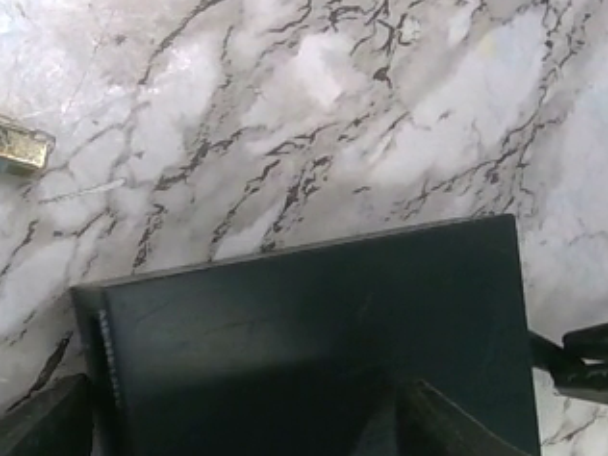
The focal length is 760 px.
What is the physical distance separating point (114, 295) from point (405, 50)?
4.14 inches

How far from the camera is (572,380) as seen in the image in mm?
190

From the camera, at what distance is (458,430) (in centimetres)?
11.1

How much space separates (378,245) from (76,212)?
0.205ft

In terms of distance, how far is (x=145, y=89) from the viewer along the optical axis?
0.16 m

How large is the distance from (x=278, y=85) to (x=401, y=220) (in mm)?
46

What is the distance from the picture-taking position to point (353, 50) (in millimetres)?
188

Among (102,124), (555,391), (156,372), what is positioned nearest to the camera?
(156,372)

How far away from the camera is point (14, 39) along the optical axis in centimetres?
14.8

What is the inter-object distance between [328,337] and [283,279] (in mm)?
15

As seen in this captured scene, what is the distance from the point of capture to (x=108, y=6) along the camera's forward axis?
0.16 metres

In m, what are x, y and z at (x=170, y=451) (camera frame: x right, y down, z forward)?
(-0.024, 0.040, 0.132)

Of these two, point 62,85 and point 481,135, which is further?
point 481,135

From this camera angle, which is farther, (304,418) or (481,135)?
(481,135)

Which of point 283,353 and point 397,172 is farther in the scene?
point 397,172

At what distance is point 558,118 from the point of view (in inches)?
8.84

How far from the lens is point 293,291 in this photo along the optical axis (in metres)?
0.15

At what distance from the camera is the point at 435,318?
166 millimetres

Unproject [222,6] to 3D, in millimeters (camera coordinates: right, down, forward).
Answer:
(-18, -49, 171)

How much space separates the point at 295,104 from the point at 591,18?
108mm

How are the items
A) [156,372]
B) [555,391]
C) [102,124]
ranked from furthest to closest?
[555,391]
[102,124]
[156,372]

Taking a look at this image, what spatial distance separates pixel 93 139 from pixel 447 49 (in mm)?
99

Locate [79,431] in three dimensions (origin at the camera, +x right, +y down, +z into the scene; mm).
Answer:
(-41, 37, 134)
